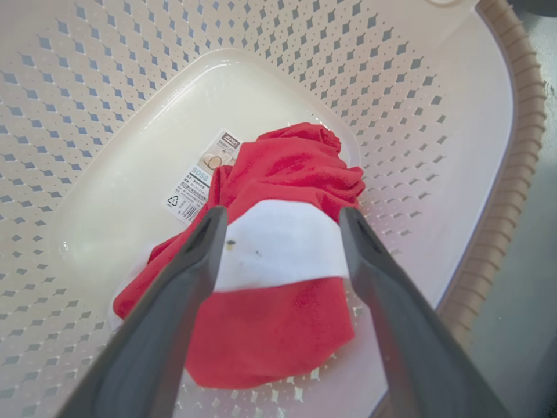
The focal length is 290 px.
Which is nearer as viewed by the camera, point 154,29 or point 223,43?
point 154,29

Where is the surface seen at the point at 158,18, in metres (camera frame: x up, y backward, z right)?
(0.122, -0.172, -0.077)

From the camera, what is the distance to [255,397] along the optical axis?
157 mm

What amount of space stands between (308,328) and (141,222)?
15.7 cm

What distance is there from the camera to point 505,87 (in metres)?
0.14

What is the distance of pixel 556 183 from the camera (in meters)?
0.33

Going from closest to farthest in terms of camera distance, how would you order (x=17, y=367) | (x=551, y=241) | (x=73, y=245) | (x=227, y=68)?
(x=17, y=367), (x=73, y=245), (x=227, y=68), (x=551, y=241)

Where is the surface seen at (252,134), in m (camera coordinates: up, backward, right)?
(0.066, -0.246, -0.023)

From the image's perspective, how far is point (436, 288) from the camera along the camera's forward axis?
0.406ft

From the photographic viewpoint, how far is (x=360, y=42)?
18.7 cm

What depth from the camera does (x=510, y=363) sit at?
277mm

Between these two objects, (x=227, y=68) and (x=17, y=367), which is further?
(x=227, y=68)

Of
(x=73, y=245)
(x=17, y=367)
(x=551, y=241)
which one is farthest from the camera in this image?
(x=551, y=241)

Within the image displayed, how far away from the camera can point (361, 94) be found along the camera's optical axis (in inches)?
8.51

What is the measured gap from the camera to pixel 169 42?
0.19m

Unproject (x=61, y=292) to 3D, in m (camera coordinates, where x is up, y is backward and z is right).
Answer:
(-0.053, -0.175, -0.138)

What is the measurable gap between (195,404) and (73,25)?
214 mm

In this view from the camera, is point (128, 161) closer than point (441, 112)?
No

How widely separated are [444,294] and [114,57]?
0.22m

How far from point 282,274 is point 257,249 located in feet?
0.05

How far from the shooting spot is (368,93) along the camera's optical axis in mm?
212

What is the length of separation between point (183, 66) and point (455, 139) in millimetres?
199

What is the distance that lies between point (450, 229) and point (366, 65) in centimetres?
12.9
